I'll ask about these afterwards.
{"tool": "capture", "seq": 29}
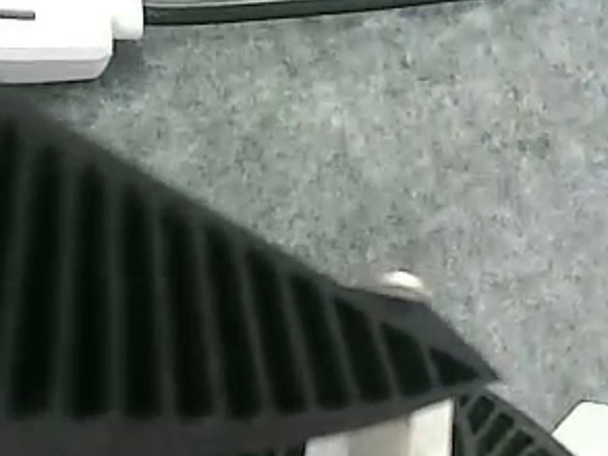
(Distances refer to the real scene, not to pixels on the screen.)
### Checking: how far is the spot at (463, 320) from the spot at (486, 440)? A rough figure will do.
I get 131 mm.

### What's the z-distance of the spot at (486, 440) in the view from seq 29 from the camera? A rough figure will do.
The spot at (486, 440) in the view from seq 29 sits about 109 mm away.

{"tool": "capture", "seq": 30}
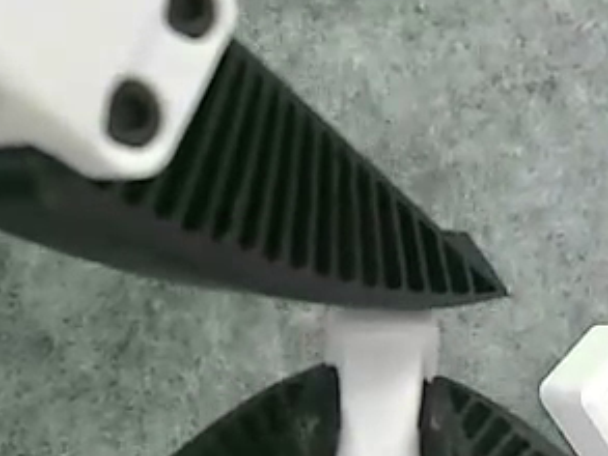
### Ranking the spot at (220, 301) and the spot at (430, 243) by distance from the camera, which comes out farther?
The spot at (220, 301) lies farther out.

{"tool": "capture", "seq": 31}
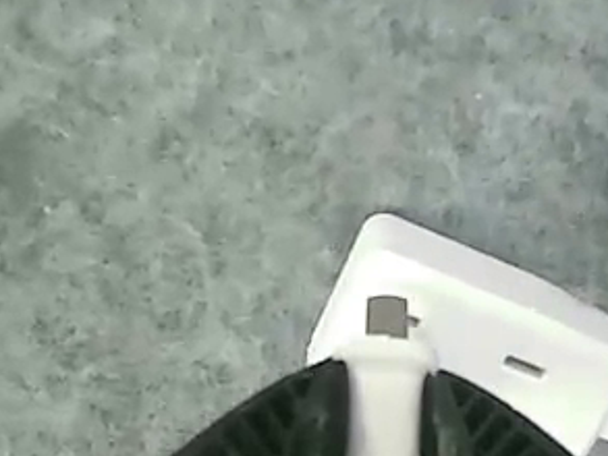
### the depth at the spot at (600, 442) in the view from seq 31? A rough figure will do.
I'd say 169 mm.

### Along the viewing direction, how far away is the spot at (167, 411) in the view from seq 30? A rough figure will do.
Close to 218 mm.

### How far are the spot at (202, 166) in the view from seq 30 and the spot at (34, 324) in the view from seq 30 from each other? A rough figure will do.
I get 136 mm.

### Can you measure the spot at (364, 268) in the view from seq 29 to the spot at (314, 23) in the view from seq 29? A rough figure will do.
It comes to 63 mm.

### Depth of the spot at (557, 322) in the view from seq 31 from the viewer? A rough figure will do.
Depth: 146 mm.

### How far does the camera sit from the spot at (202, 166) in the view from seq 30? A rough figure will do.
About 88 mm from the camera.

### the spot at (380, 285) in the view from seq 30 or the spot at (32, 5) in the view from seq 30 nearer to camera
That's the spot at (32, 5) in the view from seq 30.

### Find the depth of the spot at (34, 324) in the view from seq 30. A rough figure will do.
It's 213 mm away.

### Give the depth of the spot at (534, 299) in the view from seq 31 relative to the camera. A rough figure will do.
Close to 150 mm.

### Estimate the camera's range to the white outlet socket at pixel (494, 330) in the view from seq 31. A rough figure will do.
Approximately 146 mm.

